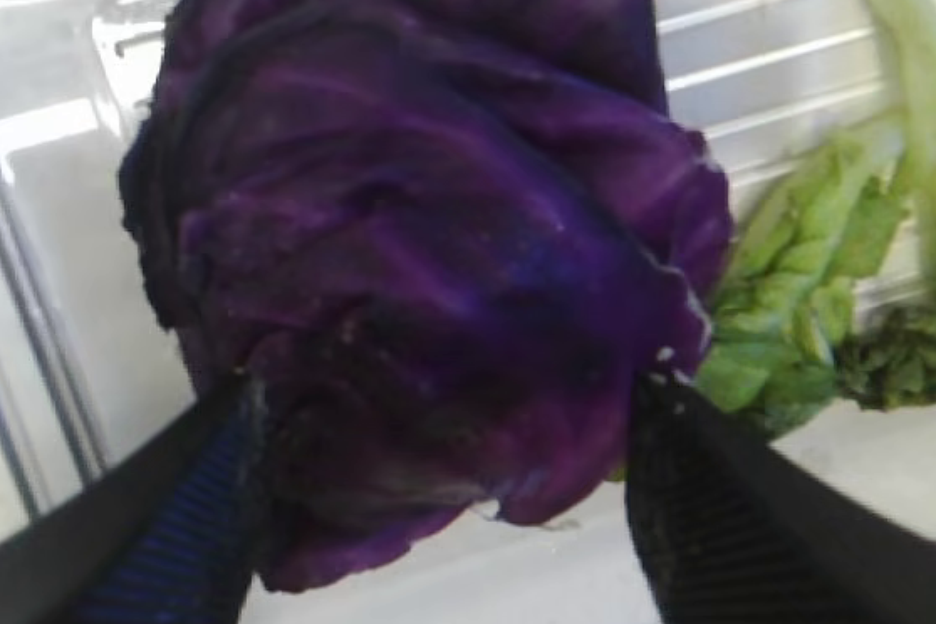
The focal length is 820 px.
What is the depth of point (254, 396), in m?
0.111
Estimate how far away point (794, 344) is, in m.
0.166
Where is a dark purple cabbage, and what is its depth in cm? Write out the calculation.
Pixel: (425, 232)
Endpoints: (148, 296), (704, 139)
Apparent size = sqrt((704 - 148)**2 + (296 - 139)**2) = 578 px
Real size ~ 9.8 cm
Depth = focal length * real size / apparent size = 820 * 9.8 / 578 = 13.9 cm
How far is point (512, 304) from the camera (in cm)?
12.9
